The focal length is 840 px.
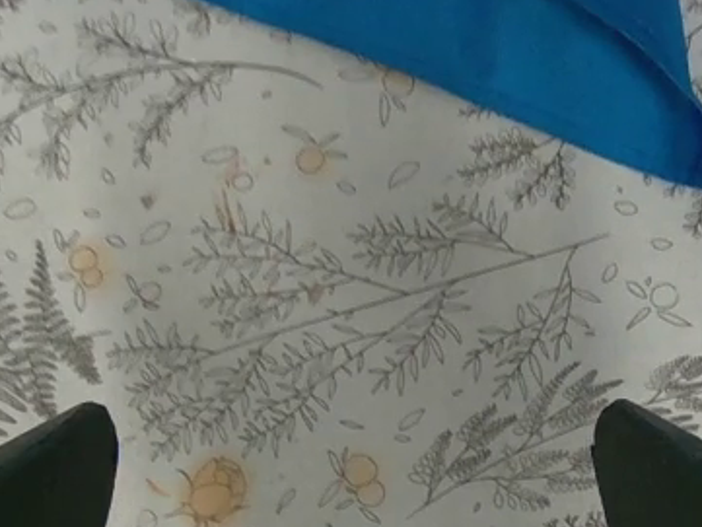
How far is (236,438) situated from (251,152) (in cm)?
9.0

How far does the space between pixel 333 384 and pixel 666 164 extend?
12.1 cm

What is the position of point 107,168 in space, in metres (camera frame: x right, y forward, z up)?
(-0.077, 0.271, 0.030)

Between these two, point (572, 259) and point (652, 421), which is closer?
point (652, 421)

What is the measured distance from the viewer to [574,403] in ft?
0.82

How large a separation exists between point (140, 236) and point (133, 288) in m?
0.02

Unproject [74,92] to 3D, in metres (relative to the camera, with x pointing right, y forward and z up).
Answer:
(-0.089, 0.276, 0.055)

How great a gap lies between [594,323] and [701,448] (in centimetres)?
14.2

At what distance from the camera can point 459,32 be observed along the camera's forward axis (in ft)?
0.88

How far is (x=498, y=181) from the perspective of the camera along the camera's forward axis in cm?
26.2

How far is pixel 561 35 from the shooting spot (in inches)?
10.36

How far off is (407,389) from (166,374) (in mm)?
75

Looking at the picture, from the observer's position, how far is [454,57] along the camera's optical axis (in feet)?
0.87

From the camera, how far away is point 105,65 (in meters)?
0.28

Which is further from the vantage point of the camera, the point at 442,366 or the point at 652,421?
the point at 442,366

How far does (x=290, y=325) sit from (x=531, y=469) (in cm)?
8.5

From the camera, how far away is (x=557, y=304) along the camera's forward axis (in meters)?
0.26

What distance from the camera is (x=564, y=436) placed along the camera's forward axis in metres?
0.25

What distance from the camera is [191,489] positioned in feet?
0.84

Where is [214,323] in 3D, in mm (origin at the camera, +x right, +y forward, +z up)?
(-42, 262, -19)
